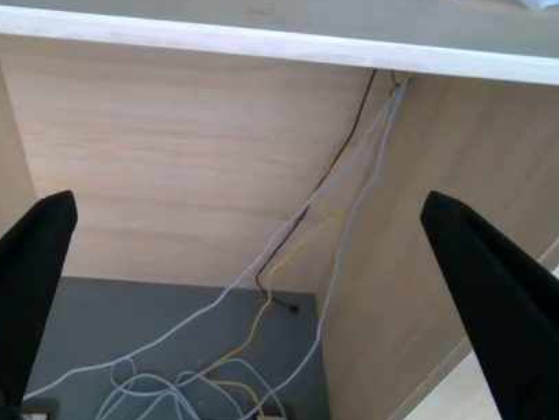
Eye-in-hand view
the point at column 178, row 334 z-depth: 112.7 centimetres
the point at column 272, row 404 z-depth: 106.2 centimetres
the point at column 67, row 348 z-depth: 105.6 centimetres
the point at column 66, row 292 z-depth: 115.6 centimetres
the point at column 444, row 115 z-depth: 71.4 centimetres
the point at column 505, row 372 z-depth: 10.0 centimetres
